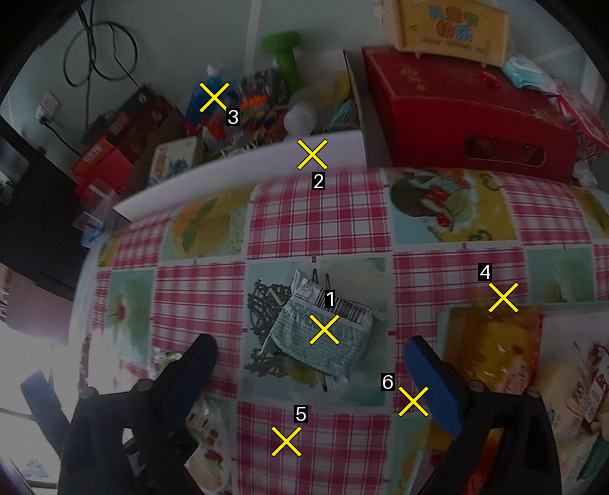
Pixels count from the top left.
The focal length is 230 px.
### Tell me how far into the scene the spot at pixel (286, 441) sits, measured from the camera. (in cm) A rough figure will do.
Close to 15 cm.

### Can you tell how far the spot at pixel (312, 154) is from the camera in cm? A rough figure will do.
That's 21 cm.

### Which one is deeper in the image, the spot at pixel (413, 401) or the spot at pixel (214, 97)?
Farther: the spot at pixel (214, 97)

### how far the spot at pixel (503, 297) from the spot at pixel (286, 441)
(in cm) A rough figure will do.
I'd say 21 cm.

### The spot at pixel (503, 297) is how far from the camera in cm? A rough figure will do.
The spot at pixel (503, 297) sits about 14 cm away.

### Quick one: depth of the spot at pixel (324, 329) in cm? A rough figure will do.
15 cm, roughly.

